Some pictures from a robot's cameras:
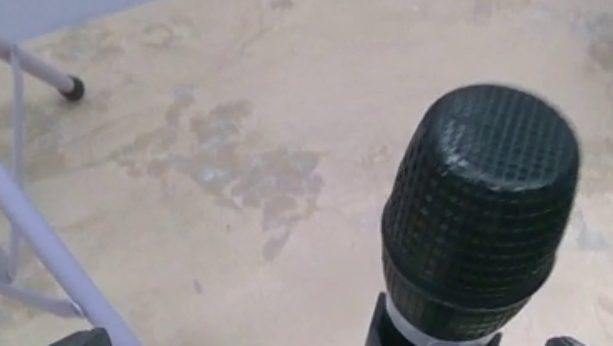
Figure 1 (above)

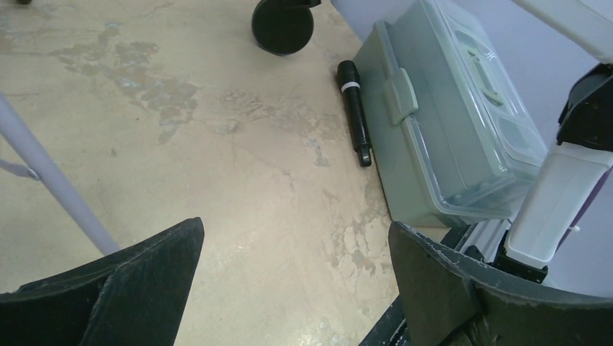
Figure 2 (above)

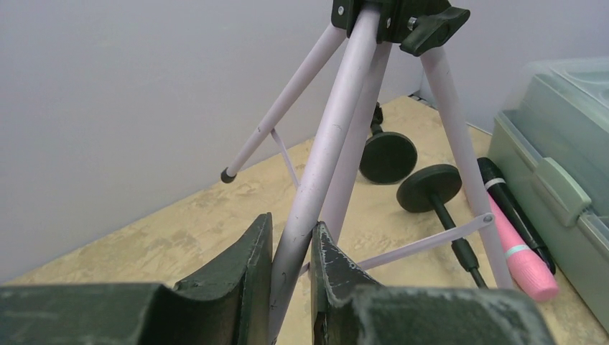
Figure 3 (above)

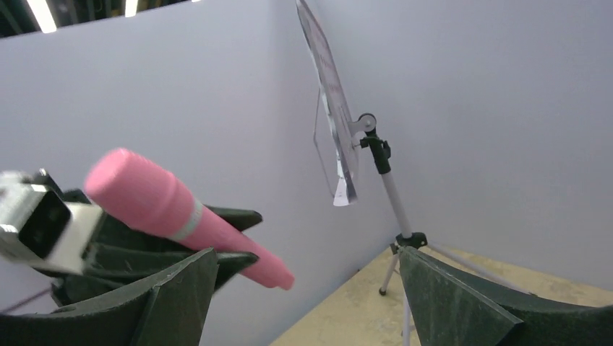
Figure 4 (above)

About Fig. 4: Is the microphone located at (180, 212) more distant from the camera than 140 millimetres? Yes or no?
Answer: Yes
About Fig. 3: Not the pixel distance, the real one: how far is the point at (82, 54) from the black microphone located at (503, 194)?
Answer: About 684 millimetres
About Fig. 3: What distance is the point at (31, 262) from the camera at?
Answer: About 512 millimetres
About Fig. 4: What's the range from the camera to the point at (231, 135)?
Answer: About 836 millimetres
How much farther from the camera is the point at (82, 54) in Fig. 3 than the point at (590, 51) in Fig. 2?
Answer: 102 millimetres
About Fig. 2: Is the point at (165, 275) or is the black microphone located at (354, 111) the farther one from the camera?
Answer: The black microphone located at (354, 111)
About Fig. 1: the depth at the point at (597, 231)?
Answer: About 556 millimetres
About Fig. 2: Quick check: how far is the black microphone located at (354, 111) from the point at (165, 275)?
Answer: About 529 millimetres
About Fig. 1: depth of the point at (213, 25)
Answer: About 721 millimetres
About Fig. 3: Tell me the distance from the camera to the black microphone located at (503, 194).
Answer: About 534 millimetres
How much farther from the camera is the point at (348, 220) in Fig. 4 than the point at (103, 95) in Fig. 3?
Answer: 582 millimetres
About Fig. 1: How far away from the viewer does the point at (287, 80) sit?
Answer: About 668 millimetres
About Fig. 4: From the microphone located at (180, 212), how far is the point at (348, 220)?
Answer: About 864 millimetres
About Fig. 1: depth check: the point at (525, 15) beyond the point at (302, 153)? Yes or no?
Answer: Yes
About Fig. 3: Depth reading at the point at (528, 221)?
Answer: About 494 millimetres
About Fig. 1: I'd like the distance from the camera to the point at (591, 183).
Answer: About 588 millimetres
